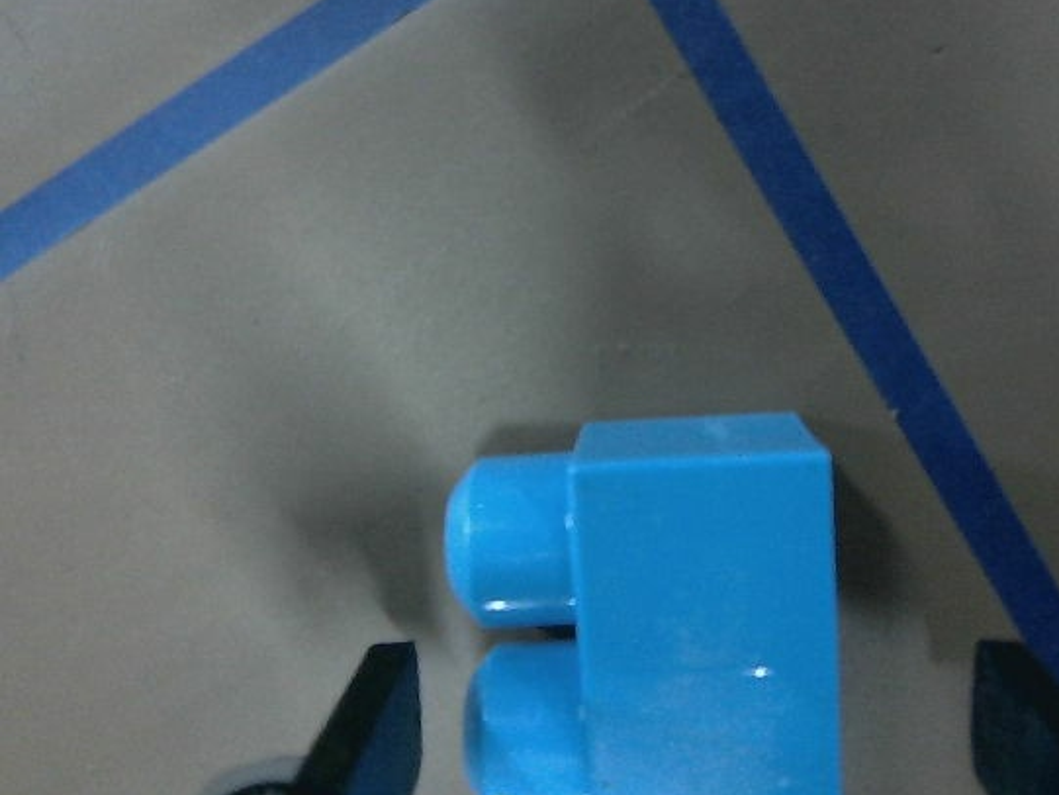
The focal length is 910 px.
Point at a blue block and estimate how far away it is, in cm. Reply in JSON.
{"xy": [672, 539], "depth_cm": 12.9}
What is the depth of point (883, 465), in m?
0.160
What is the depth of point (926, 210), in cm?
15.5
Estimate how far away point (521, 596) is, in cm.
13.7
